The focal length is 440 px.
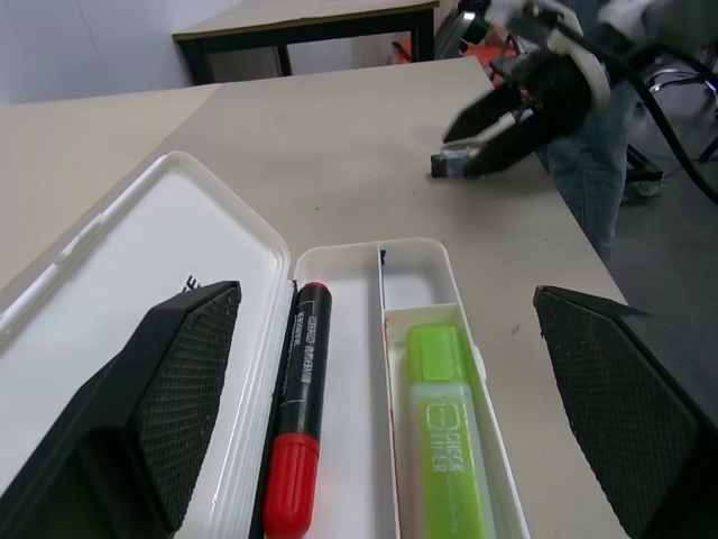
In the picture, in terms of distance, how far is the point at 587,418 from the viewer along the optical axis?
80mm

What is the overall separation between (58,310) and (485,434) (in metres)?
0.156

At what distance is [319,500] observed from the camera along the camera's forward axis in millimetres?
172

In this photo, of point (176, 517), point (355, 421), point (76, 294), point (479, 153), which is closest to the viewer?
point (176, 517)

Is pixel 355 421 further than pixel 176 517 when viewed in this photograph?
Yes

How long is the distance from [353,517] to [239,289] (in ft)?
0.353

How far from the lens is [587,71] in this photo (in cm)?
28.0

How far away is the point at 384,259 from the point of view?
27.7 cm

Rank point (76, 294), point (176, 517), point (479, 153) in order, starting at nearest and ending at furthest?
1. point (176, 517)
2. point (76, 294)
3. point (479, 153)

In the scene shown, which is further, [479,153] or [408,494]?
[479,153]

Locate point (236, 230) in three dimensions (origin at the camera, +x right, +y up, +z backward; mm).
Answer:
(-63, 21, -227)

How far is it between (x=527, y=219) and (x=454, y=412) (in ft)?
0.606

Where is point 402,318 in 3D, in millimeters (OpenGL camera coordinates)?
(22, -24, -228)

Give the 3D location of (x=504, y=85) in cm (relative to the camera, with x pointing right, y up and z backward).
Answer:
(11.3, 14.5, -34.3)

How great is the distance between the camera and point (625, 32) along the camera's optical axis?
0.963 feet

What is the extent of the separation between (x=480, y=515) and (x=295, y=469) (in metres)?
0.068

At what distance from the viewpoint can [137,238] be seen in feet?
0.563

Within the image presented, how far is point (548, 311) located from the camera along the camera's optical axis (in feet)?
0.316

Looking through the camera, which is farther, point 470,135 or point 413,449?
point 470,135

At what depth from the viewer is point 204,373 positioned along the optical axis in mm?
80

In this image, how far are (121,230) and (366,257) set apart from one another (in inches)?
5.74

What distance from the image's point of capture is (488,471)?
0.535 ft
